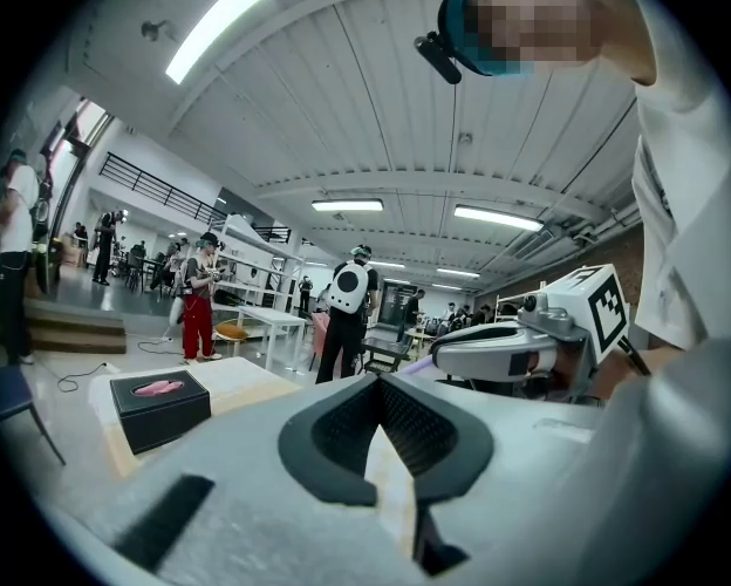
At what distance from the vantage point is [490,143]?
1176 millimetres

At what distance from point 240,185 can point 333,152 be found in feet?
6.529

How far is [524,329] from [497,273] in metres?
5.567

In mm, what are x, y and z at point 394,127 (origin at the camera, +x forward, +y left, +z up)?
(1337, -267, 1634)

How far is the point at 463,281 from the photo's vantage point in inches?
177.62

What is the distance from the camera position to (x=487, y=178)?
159.5 centimetres

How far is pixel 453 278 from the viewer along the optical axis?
177.95 inches

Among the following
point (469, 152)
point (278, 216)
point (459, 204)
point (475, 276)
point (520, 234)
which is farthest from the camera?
point (475, 276)

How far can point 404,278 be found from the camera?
4.760 m

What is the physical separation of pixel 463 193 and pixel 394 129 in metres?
1.297

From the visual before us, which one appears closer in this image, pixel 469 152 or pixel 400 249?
pixel 469 152

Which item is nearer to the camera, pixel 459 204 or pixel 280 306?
pixel 459 204

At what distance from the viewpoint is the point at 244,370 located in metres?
0.592

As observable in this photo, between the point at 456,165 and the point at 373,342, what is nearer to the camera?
the point at 456,165

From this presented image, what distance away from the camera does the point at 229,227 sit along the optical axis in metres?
2.145

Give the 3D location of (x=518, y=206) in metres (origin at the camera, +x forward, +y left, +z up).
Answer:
(1.865, -2.163, 1.225)

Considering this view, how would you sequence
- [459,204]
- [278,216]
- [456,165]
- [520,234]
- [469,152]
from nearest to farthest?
[469,152] → [456,165] → [459,204] → [520,234] → [278,216]

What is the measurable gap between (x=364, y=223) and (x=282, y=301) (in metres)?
2.475

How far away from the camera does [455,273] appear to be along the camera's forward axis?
4372 mm

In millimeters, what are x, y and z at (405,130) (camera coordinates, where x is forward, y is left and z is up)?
(1348, -385, 1609)

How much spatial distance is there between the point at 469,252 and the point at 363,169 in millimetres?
3140

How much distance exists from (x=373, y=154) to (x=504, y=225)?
2450mm

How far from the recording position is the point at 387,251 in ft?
14.897
